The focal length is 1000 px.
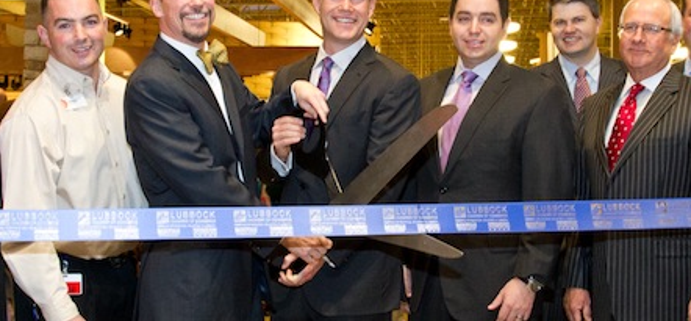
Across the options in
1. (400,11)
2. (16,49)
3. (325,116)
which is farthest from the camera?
(400,11)

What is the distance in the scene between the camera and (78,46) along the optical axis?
10.9ft

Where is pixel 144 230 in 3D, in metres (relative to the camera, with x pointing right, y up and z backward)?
(-0.54, -0.19, -2.71)

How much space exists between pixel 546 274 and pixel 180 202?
3.74 feet

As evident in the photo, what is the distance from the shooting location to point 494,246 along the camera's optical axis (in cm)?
319

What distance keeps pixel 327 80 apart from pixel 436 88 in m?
0.47

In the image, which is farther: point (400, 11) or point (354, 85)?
point (400, 11)

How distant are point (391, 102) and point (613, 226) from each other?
0.76 meters

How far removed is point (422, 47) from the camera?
3364cm

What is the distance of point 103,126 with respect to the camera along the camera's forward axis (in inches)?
129

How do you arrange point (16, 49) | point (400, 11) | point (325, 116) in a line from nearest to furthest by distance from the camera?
point (325, 116)
point (16, 49)
point (400, 11)

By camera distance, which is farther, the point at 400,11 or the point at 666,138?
the point at 400,11

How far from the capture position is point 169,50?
2.93m

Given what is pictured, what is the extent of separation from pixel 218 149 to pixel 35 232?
54 centimetres

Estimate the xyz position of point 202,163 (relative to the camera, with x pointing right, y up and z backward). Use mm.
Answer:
(-393, -9, -2773)

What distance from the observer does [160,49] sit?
2.94 metres

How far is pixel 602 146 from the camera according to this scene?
326 cm

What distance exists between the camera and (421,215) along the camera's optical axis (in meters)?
2.85

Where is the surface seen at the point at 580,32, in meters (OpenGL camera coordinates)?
(1.02, 0.56, -4.29)

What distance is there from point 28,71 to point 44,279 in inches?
231

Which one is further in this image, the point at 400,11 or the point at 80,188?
the point at 400,11

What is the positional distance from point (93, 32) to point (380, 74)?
39.4 inches

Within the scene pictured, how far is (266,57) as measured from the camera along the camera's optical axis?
49.2ft
